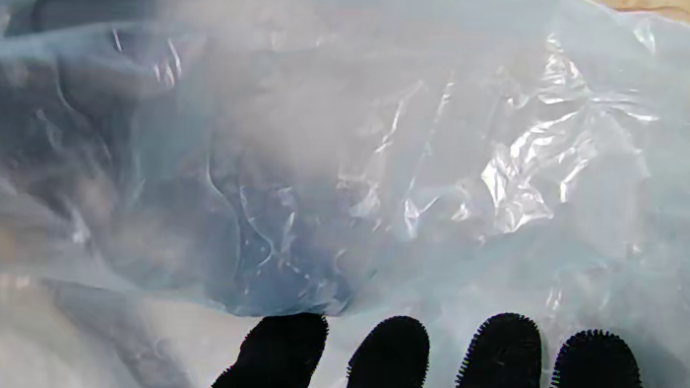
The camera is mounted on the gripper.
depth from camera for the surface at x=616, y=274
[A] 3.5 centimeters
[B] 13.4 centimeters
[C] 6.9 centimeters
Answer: B
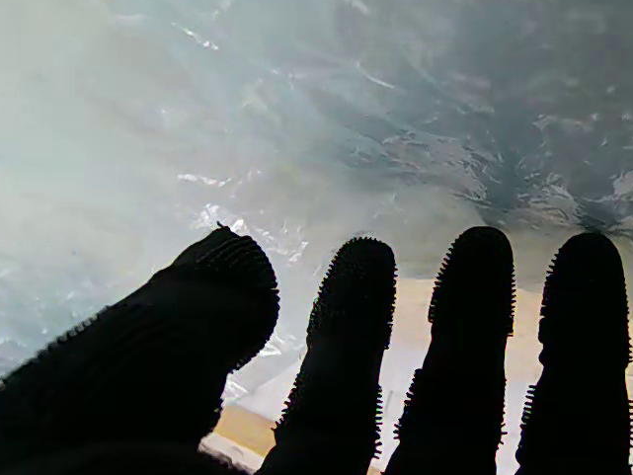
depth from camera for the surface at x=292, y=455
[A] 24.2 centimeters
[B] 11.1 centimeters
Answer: B
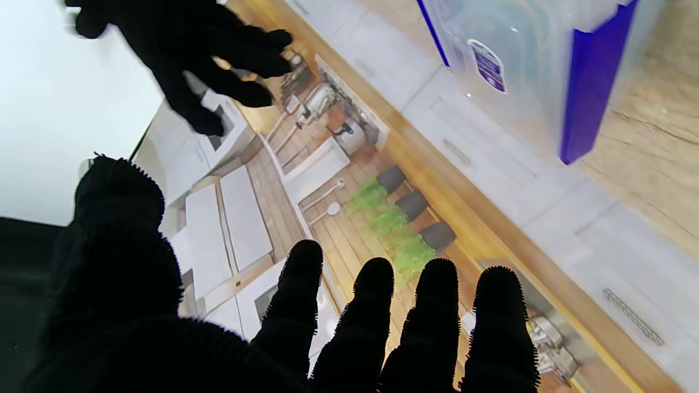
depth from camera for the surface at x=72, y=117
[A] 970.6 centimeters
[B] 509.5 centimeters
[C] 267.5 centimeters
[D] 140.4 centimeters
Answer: D
